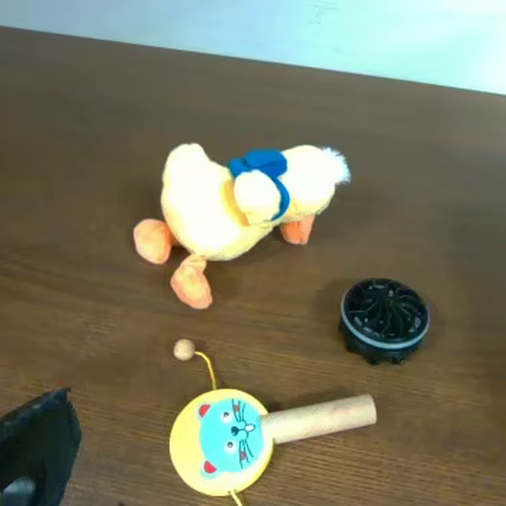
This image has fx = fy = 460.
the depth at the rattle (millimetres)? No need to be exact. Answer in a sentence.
The range from the camera to the rattle is 221 mm.
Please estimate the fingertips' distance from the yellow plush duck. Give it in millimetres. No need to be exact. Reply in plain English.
Straight-line range from the fingertips to the yellow plush duck: 200 mm.
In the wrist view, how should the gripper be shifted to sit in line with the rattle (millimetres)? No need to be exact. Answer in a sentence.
The lateral and vertical move bringing the gripper in line with the rattle is 34 mm left and 104 mm down.
